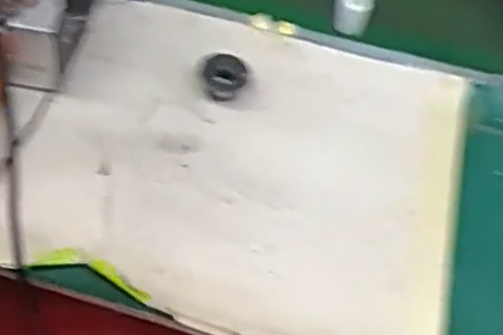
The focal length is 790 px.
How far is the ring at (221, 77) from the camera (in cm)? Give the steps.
Edges: (224, 53), (224, 101)
Actual size ≈ 4.5 cm
Size in pixels = 101 − 53 = 48 px
Distance = focal length × actual size ÷ size in pixels = 790 × 4.5 ÷ 48 = 74.1 cm
